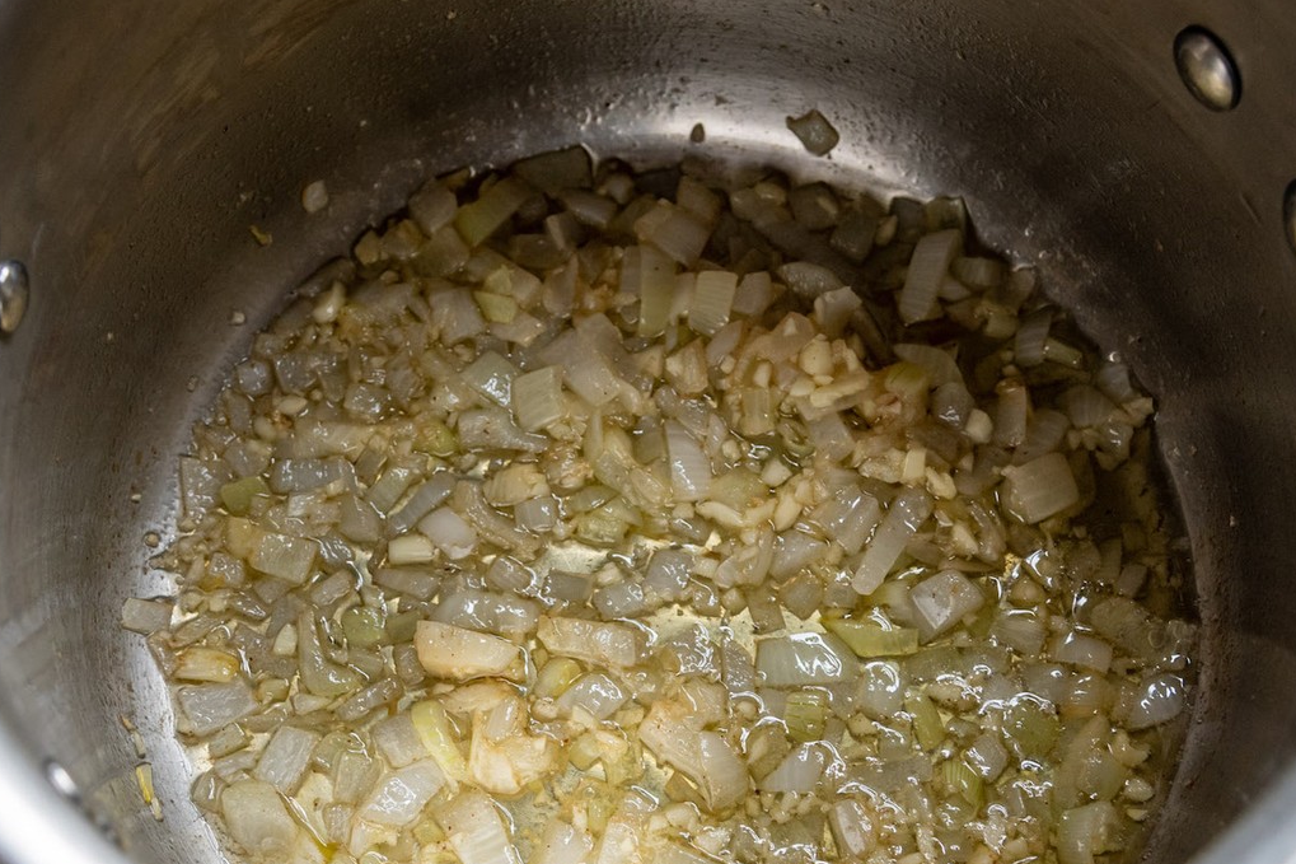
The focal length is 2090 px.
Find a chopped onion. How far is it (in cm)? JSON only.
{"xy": [673, 610], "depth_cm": 39.8}
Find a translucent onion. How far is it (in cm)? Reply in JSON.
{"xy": [483, 848], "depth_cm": 37.5}
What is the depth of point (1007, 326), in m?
0.43
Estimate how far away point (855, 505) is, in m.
0.40
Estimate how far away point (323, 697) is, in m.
0.39
